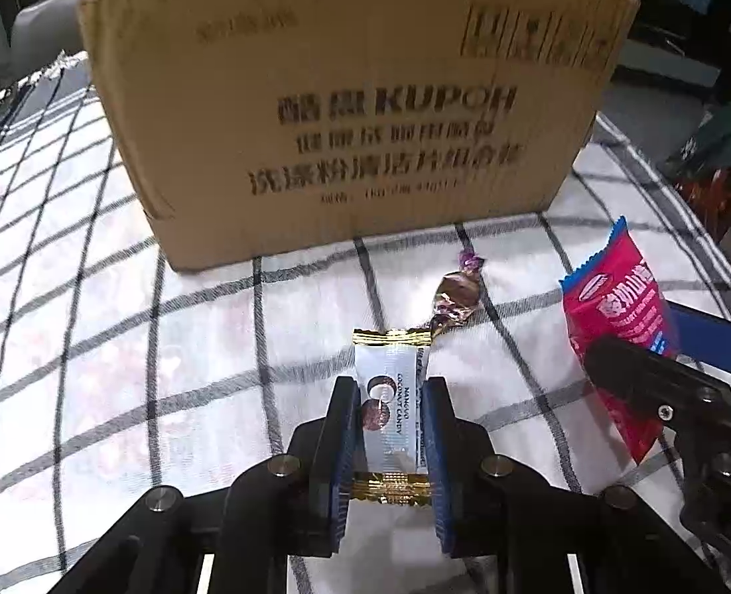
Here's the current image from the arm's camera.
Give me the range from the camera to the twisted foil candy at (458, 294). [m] Estimated at 0.193 m.
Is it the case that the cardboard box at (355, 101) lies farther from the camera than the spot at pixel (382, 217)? No.
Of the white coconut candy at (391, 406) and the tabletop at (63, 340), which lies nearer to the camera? Looks like the white coconut candy.
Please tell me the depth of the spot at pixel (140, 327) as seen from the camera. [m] That's 0.189 m.
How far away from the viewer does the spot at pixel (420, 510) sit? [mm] Roughly 148 mm from the viewpoint.
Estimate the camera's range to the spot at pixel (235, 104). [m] About 0.132 m from the camera.
